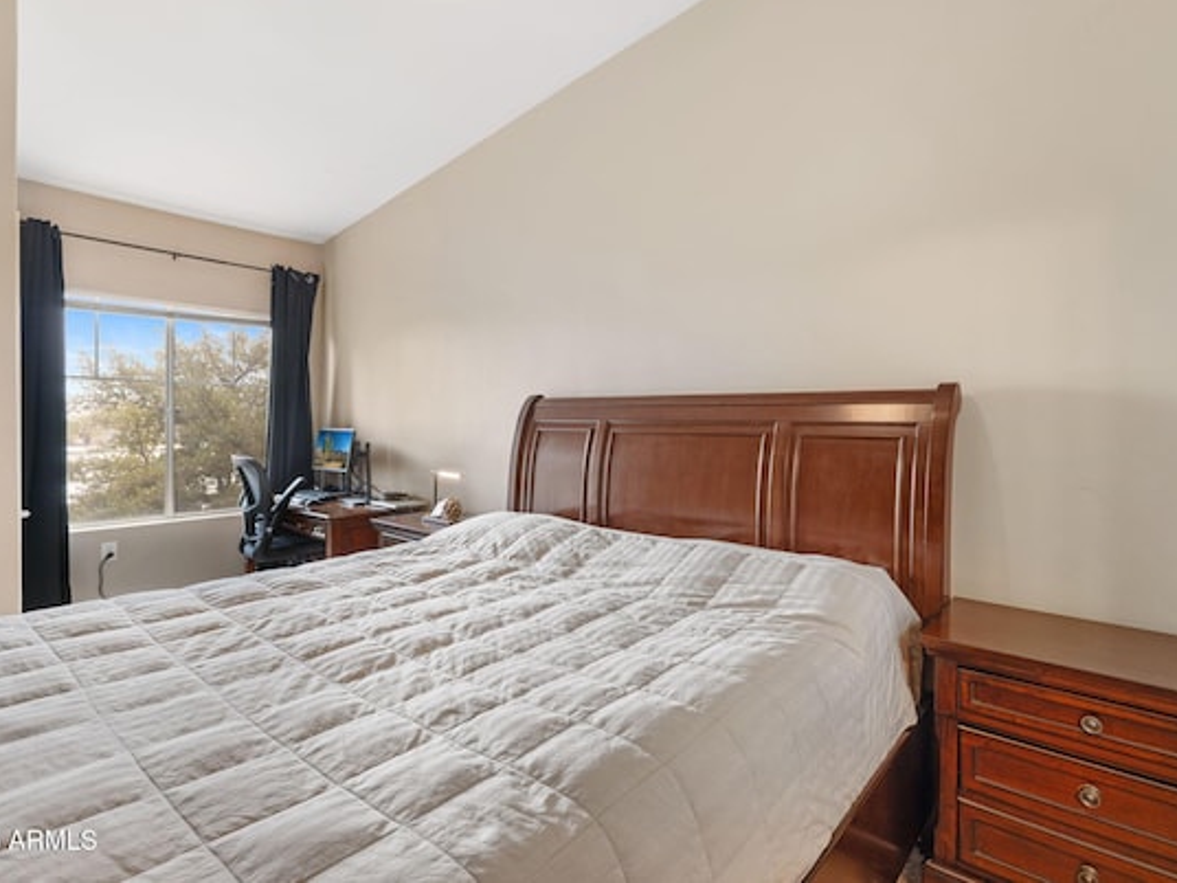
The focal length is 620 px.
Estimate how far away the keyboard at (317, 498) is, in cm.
410.2
